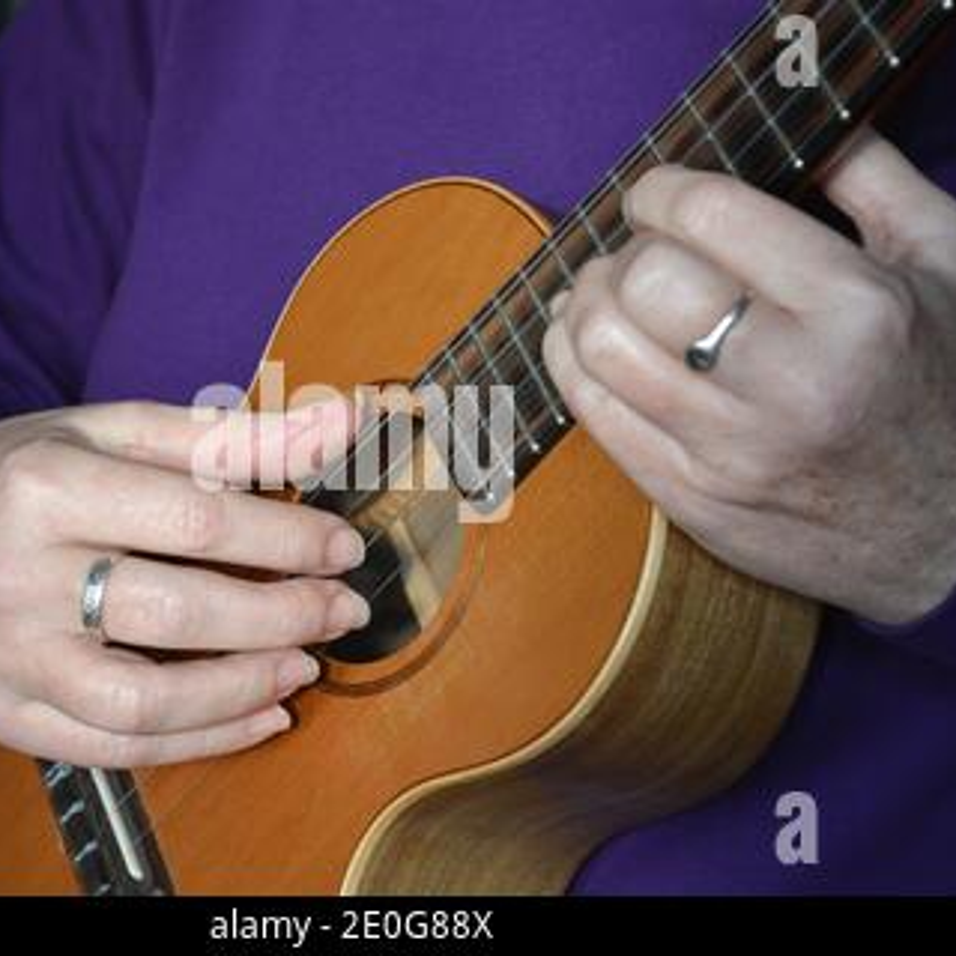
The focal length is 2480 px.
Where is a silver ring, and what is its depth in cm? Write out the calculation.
Pixel: (97, 598)
Edges: (91, 634), (100, 560)
Size in pixels = sqrt((100 - 91)^2 + (634 - 560)^2) = 75 px
Real size ≈ 2.3 cm
Distance = focal length * real size / size in pixels = 2480 * 2.3 / 75 = 76.1 cm
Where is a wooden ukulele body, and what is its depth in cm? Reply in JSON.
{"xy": [446, 718], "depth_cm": 72.1}
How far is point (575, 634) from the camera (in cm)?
69.0
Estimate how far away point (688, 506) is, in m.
0.647
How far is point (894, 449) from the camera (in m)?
0.617
